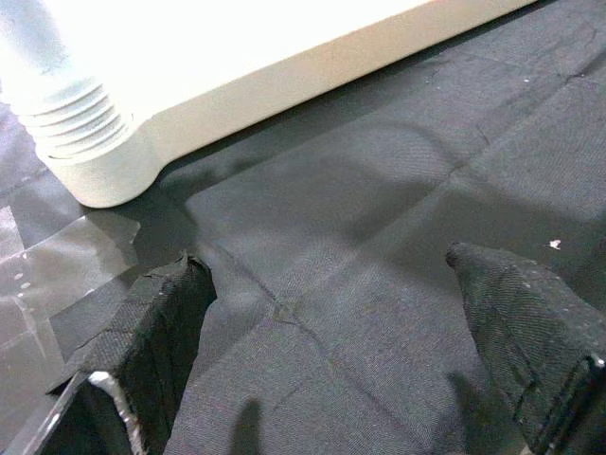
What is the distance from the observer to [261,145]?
26.6 cm

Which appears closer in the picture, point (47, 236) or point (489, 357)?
point (489, 357)

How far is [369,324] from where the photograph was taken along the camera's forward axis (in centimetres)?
17.0

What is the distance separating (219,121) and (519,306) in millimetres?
225

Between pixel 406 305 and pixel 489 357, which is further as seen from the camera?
pixel 406 305

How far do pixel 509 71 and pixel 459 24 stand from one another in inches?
2.38

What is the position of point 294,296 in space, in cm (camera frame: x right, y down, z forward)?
(-0.6, 3.2, 18.4)

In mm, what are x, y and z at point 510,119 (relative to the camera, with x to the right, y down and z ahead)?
(134, -72, 253)

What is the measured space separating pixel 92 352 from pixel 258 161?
0.665ft

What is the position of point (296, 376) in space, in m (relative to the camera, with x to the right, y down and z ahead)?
(-0.004, 0.061, 0.158)

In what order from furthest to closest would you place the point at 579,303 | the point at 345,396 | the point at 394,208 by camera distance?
the point at 394,208
the point at 345,396
the point at 579,303

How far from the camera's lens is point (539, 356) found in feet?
0.232

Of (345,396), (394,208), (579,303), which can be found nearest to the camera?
(579,303)

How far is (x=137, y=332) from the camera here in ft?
0.225

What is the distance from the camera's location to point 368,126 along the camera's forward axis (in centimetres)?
26.7

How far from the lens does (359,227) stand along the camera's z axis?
0.207 meters

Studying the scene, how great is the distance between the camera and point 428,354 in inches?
6.24

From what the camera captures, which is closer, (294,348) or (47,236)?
(294,348)

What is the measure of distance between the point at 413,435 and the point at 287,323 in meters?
0.068

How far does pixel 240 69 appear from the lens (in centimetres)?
24.9

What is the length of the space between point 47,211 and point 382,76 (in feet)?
0.857

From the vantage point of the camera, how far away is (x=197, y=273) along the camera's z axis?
0.096 meters

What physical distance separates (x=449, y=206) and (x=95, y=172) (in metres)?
0.201
